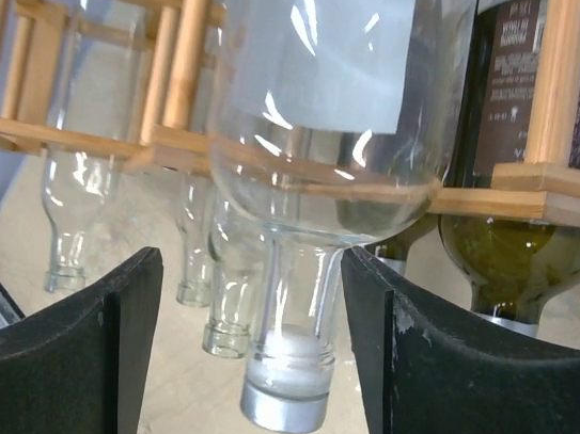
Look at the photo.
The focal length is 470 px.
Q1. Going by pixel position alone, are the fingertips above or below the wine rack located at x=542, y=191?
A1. The fingertips appear below the wine rack located at x=542, y=191 in the image.

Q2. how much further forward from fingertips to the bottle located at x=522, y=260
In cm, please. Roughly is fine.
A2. Approximately 3 cm.

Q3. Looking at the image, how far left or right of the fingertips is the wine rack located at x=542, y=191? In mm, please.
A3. Just about 89 mm to the right.

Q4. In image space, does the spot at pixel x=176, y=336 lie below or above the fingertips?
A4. The spot at pixel x=176, y=336 appears below the fingertips in the picture.

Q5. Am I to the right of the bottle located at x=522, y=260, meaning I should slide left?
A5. no

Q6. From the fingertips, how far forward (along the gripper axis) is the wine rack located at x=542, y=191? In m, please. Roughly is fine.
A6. About 0.01 m.

